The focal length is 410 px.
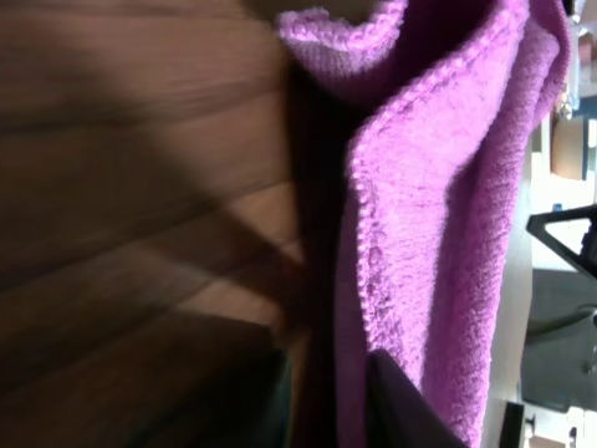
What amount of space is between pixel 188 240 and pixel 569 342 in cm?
362.3

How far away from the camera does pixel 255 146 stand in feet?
0.30

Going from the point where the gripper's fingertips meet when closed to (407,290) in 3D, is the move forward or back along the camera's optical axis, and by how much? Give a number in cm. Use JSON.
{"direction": "forward", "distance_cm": 6.4}

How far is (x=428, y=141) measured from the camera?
141 mm

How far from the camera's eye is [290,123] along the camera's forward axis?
0.10m

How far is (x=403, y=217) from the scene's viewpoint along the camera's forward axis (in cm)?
15.0

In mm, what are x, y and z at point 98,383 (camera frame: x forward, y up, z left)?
(63, -25, 31)

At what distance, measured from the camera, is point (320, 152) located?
0.11 metres

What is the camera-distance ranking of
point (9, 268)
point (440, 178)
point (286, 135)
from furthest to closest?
point (440, 178)
point (286, 135)
point (9, 268)

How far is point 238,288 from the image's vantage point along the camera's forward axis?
0.288 feet

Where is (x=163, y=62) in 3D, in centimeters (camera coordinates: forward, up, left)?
(7.1, 2.8, 2.3)

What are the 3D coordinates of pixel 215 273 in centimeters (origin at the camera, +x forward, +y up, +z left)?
(8.3, -1.0, 1.7)

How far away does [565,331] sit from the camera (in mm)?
1710

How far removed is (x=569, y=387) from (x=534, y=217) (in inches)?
136.87

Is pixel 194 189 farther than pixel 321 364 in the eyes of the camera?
No

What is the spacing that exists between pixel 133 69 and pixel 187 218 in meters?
0.03

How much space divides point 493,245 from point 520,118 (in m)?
0.07

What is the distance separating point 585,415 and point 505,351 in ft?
11.19

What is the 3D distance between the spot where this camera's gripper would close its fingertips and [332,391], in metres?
0.03

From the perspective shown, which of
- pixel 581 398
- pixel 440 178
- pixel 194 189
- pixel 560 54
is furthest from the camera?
pixel 581 398

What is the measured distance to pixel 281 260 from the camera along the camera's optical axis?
0.10 metres

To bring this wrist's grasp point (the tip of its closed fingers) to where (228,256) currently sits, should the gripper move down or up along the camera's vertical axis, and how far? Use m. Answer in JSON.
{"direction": "up", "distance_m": 0.027}

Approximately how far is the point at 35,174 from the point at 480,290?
18.2 centimetres

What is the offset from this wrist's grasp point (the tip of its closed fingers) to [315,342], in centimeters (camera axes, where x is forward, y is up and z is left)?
(1.9, 0.0, 0.0)

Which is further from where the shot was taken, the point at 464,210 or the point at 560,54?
the point at 560,54

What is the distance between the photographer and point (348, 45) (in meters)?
0.08

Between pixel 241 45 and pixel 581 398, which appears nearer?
pixel 241 45
